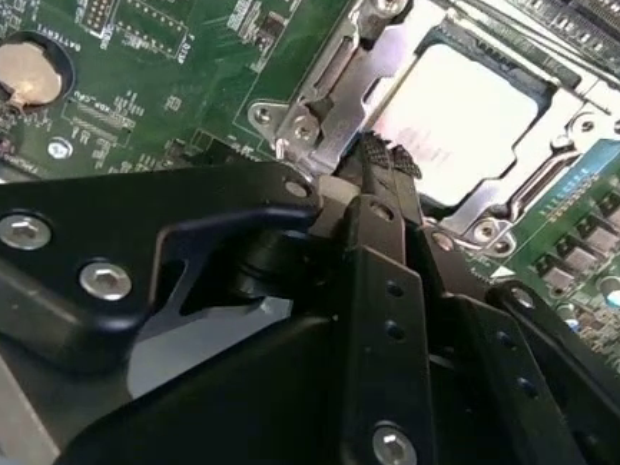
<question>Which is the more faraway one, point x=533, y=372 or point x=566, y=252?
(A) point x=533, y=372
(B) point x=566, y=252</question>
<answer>(B)</answer>
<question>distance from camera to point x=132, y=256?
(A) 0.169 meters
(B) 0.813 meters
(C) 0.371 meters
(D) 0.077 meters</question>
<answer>(D)</answer>
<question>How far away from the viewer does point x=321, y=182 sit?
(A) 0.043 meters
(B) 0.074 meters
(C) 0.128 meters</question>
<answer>(C)</answer>
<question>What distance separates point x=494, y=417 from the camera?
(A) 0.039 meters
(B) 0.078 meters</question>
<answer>(B)</answer>
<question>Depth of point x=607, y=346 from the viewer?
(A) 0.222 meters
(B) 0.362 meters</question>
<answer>(A)</answer>
